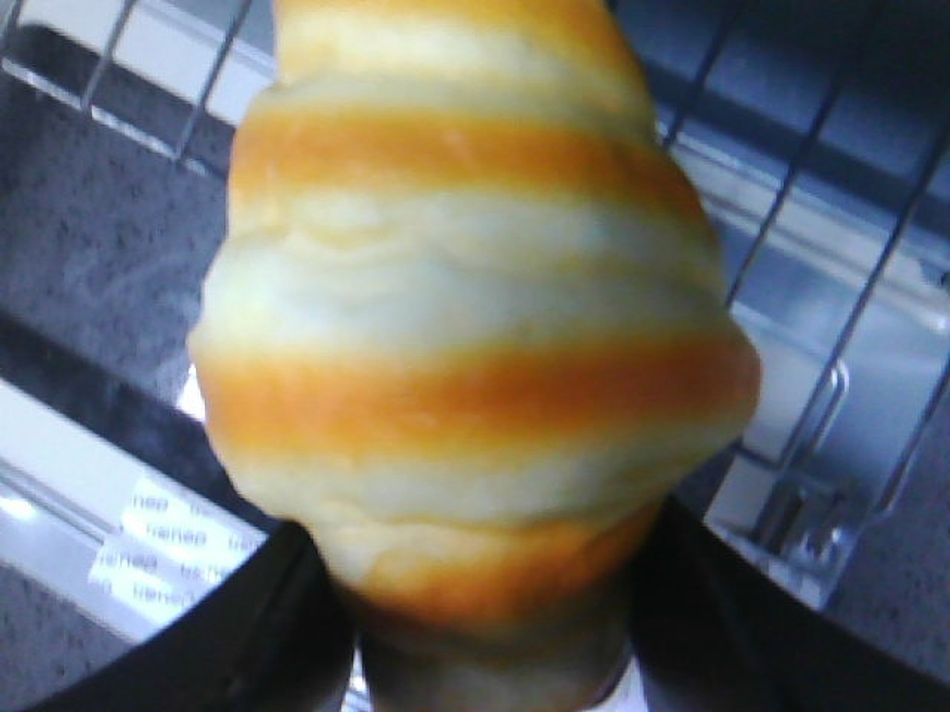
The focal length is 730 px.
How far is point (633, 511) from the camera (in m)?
0.09
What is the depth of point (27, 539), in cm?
19.3
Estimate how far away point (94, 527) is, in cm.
19.2
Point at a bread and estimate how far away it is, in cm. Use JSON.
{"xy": [469, 349], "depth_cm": 7.4}
